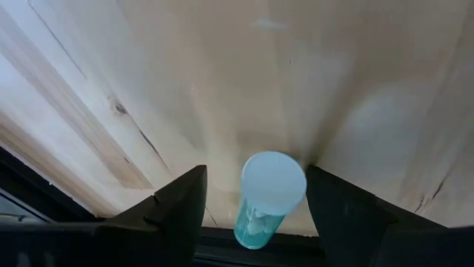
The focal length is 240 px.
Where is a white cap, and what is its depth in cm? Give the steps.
Position in the image: (274, 178)
Opposite edges: (241, 183), (306, 183)
Span in the image = 306 - 241 = 65 px
Real span ≈ 2.6 cm
Distance = focal length * real span / span in the image = 240 * 2.6 / 65 = 9.6 cm
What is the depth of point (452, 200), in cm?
10.7
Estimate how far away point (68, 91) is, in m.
0.104
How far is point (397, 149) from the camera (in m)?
0.092
